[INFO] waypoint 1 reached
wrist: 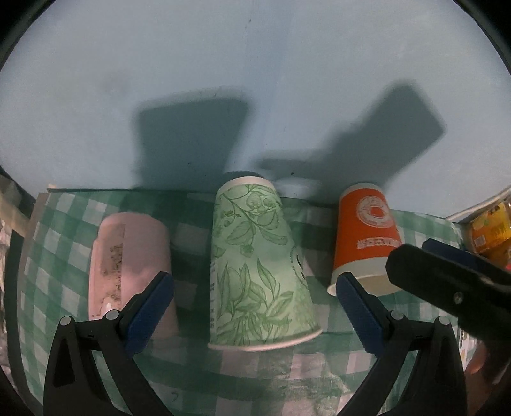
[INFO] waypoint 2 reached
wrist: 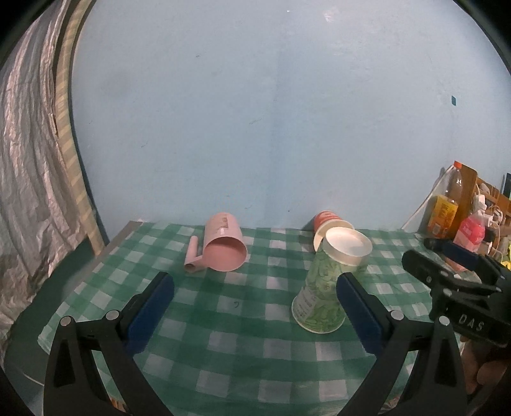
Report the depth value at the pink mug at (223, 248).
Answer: It's about 361 millimeters away.
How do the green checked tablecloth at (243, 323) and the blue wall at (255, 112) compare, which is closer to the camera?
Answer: That would be the green checked tablecloth.
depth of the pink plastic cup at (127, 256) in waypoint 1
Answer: 119 millimeters, roughly.
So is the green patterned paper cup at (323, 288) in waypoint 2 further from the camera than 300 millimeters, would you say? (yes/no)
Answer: No.
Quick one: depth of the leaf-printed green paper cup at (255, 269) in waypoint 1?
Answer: 119 millimeters from the camera.
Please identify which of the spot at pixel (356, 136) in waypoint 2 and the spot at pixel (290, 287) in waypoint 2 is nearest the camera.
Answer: The spot at pixel (290, 287) in waypoint 2 is in front.
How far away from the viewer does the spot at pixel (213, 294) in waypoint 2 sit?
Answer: About 281 millimeters from the camera.
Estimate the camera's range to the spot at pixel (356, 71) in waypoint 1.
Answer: Depth: 87 millimeters.
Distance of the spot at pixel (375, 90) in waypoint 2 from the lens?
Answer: 315 millimeters.
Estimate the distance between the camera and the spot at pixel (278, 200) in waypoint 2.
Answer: I'd estimate 444 millimeters.
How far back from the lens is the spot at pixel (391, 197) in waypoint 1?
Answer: Somewhere near 218 millimeters.
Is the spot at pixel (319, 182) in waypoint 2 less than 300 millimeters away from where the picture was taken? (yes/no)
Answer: No.
